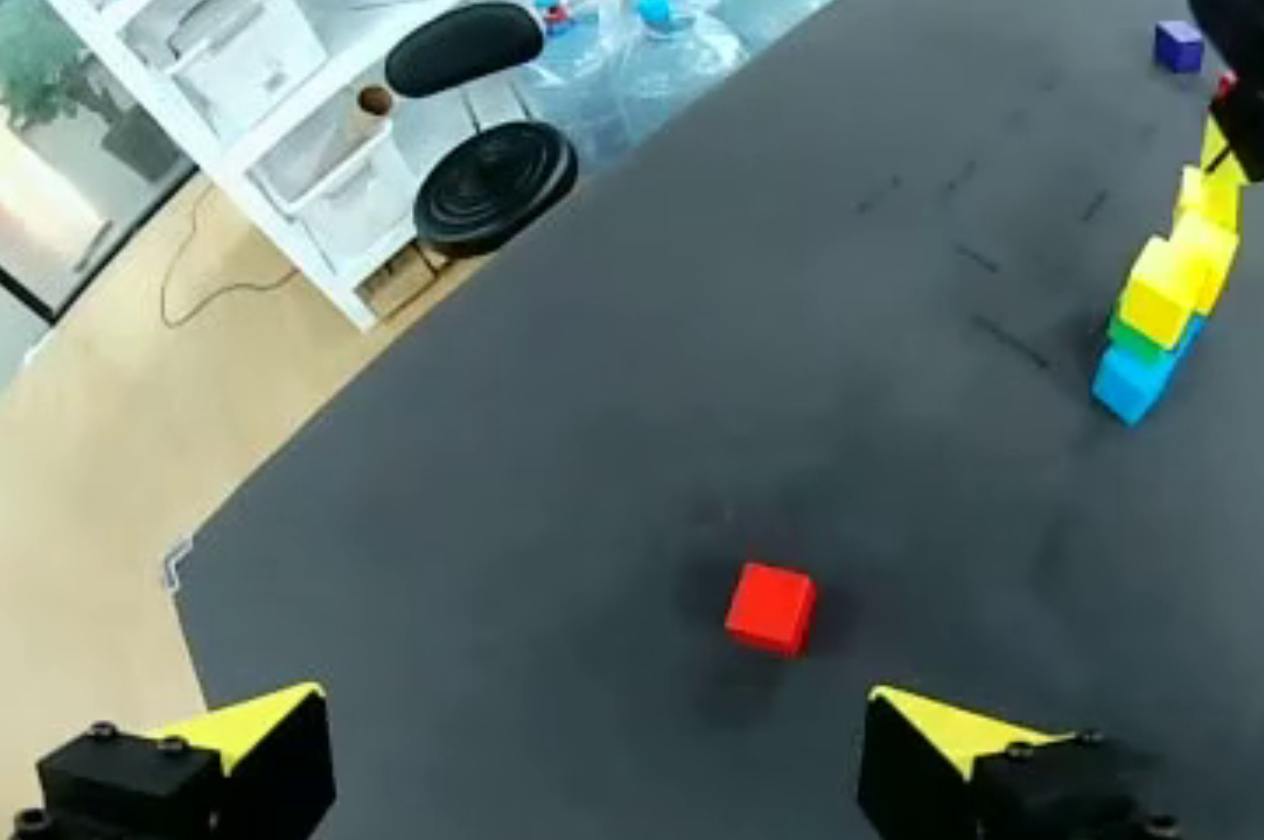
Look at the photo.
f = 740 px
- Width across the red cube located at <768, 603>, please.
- 3.8 centimetres
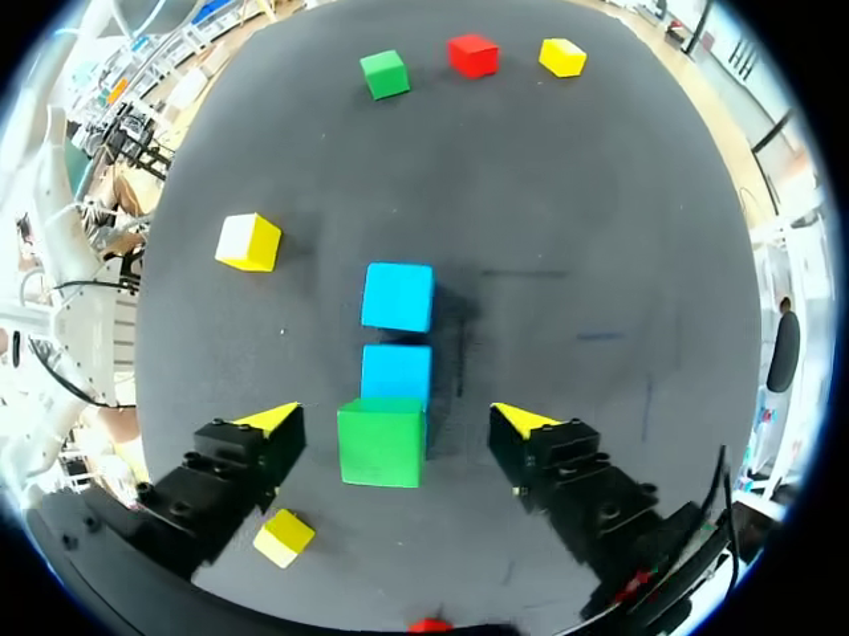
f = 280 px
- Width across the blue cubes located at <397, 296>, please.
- 3.1 centimetres
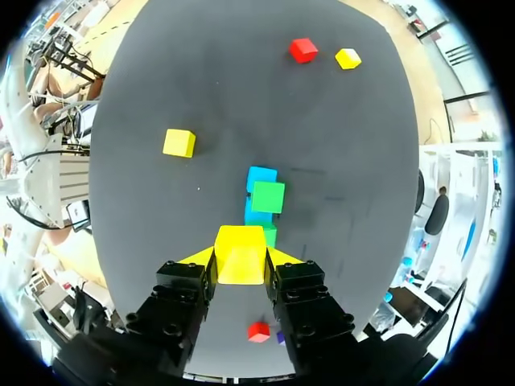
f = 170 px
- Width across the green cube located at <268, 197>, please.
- 3.2 centimetres
